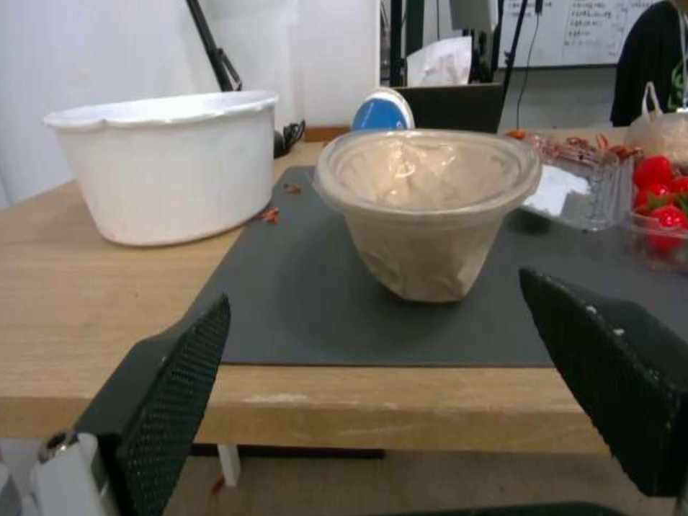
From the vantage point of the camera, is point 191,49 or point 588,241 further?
point 191,49

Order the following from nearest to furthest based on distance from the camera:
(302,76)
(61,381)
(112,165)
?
1. (61,381)
2. (112,165)
3. (302,76)

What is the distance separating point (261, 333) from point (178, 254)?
0.15 m

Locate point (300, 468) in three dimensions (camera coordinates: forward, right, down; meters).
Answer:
(1.039, -0.130, 0.468)

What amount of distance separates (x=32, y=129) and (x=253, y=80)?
0.54 metres

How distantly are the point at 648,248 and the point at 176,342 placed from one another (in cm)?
33.1

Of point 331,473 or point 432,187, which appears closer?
point 432,187

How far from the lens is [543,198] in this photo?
33.5 centimetres

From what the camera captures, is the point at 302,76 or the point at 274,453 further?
the point at 274,453

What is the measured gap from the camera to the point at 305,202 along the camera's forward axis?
41.6 cm

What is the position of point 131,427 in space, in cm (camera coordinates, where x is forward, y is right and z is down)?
(6.9, -4.2, 2.5)

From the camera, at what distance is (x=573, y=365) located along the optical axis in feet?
0.30

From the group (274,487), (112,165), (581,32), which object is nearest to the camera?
(112,165)

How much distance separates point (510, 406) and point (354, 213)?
4.05 inches

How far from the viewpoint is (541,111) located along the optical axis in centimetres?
264.2

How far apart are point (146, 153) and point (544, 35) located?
2.68m

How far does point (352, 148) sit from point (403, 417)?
0.595 feet

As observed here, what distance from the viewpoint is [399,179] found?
12.91 inches

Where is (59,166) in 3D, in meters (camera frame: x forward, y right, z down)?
(0.839, -0.685, -0.164)

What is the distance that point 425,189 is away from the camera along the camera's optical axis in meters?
0.32

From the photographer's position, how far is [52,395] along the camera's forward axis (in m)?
0.19

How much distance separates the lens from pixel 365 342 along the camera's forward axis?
0.689ft

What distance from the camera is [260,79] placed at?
0.76m
